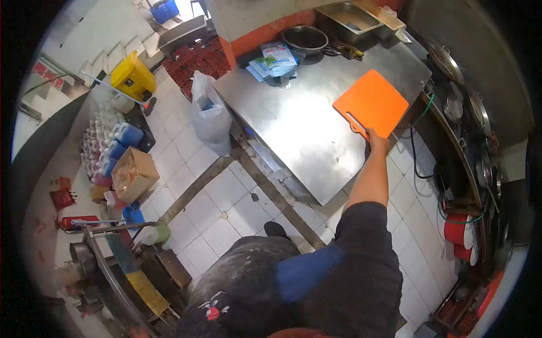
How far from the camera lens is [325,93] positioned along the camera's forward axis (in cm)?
61.9

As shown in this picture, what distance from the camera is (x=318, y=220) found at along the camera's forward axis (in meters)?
1.355

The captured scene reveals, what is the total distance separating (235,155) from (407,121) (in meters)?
1.740

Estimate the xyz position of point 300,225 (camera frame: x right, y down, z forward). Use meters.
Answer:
(0.194, 0.455, 1.360)

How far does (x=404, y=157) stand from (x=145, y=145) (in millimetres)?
2650

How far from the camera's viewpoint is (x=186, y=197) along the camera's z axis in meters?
1.414

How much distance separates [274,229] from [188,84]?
136.8 cm

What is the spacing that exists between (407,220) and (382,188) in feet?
4.909

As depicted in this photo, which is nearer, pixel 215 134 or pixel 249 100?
pixel 249 100

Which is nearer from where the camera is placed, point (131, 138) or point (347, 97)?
point (347, 97)

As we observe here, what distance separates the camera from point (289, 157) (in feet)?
1.903

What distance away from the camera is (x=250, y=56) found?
61.6 cm

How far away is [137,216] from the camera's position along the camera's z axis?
1296 millimetres

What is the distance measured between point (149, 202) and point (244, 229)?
1023 mm

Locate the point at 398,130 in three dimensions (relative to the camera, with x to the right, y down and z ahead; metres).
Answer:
(1.242, -0.401, 1.407)

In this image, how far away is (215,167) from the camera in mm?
1451

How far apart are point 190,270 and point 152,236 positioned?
1.659ft

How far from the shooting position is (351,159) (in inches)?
22.61

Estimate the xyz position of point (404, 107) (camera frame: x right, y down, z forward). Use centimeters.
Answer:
(59.8, -29.6, 60.5)

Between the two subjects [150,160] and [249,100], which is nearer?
[249,100]

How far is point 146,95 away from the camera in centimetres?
150.0
